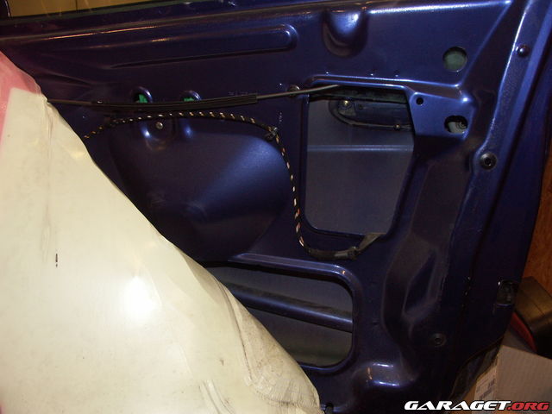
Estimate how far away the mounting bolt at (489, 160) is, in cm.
66.0
